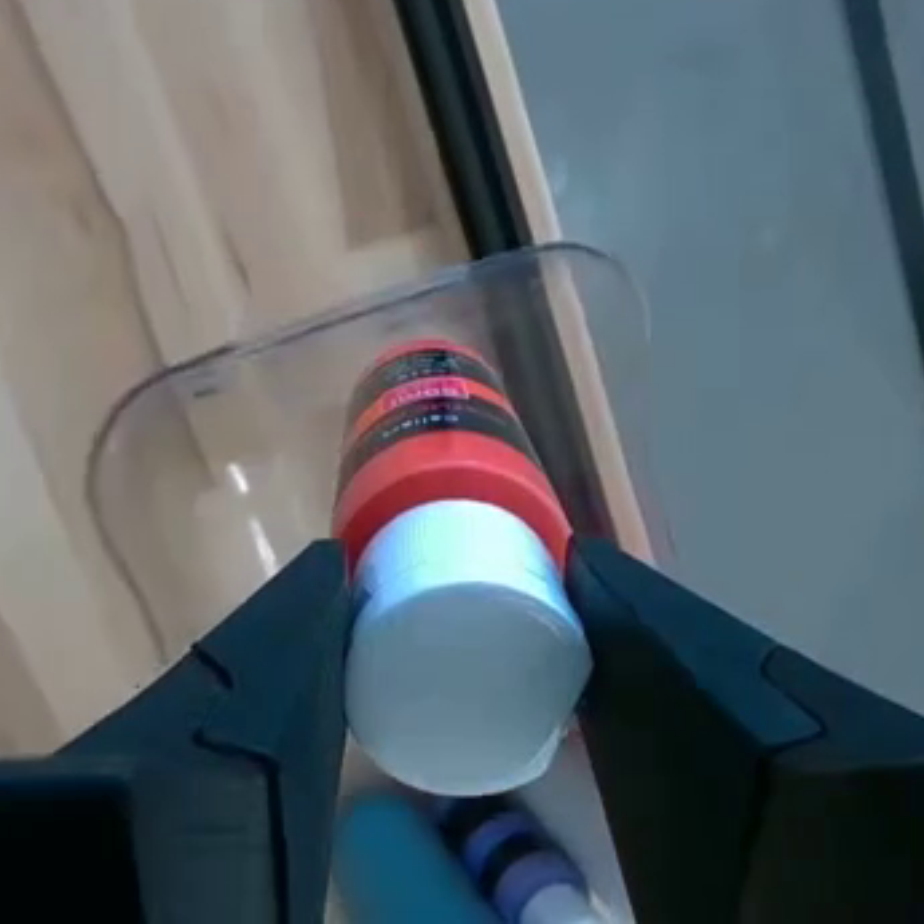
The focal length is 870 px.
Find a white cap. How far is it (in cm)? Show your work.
Position in the image: (470, 660)
Edges: (468, 502), (468, 794)
Apparent size = 794 - 502 = 292 px
Real size ~ 3.2 cm
Depth = focal length * real size / apparent size = 870 * 3.2 / 292 = 9.5 cm
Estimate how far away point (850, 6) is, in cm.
140.7
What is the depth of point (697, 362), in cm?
136.5
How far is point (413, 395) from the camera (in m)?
0.138
